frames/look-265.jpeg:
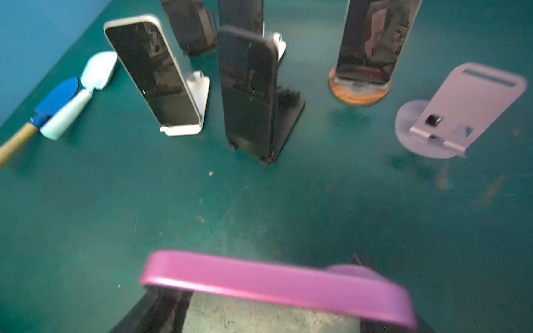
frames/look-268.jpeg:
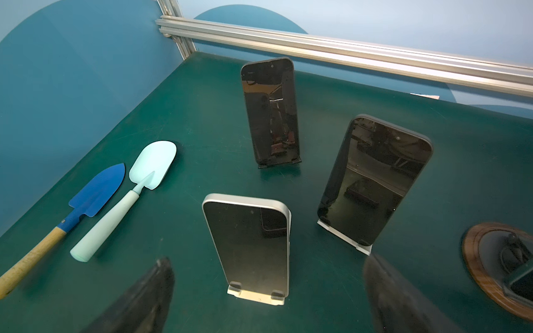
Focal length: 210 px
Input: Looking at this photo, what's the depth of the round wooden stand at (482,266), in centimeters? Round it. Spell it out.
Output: twenty-five centimetres
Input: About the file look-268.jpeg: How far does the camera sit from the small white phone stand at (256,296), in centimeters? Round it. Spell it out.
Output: twenty-six centimetres
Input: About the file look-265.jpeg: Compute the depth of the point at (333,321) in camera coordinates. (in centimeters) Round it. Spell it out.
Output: twenty-three centimetres
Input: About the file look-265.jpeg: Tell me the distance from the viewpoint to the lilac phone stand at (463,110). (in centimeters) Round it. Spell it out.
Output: twenty-two centimetres
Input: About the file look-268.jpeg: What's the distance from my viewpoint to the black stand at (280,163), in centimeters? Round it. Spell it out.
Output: thirty-four centimetres
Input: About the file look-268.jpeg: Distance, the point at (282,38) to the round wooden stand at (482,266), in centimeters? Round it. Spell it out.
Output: forty-three centimetres
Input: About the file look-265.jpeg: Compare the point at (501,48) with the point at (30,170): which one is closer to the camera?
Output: the point at (501,48)
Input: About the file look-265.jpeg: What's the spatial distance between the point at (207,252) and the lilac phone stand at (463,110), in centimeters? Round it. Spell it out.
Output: thirty-two centimetres
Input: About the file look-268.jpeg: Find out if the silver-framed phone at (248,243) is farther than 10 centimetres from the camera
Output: yep
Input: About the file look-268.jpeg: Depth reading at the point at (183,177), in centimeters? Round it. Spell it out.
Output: thirty-seven centimetres
